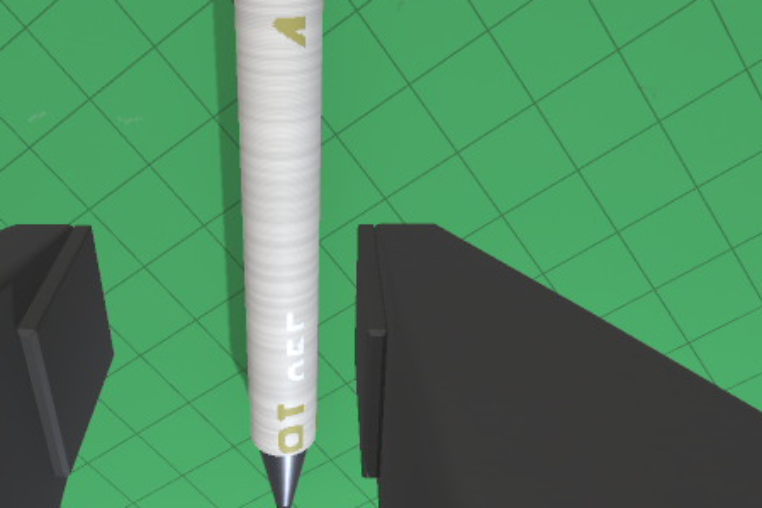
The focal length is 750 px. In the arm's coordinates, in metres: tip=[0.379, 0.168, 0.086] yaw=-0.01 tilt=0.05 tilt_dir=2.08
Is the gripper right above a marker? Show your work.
Marker: pixel (280, 145)
Where the gripper would land: (270, 121)
Gap right in the picture: about 0.002 m
Gap up in the picture: about -0.005 m
Picture right, in the arm's axes = (cos(yaw), sin(yaw)) = (cos(-0.01), sin(-0.01)) = (1.000, -0.010)
Picture up, in the arm's axes = (-sin(yaw), cos(yaw)) = (0.010, 1.000)
Move = gap right * picture right + gap up * picture up = 0.002 * (1.000, -0.010) + (-0.005) * (0.010, 1.000) = (0.002, -0.005) m
New position = tip + move = (0.379, 0.168) + (0.002, -0.005) = (0.381, 0.163) m
Length of the move = sqrt(0.002^2 + (-0.005)^2) = 0.005 m
Lined up (within 0.02 m)? 0.005 < 0.02, so yes
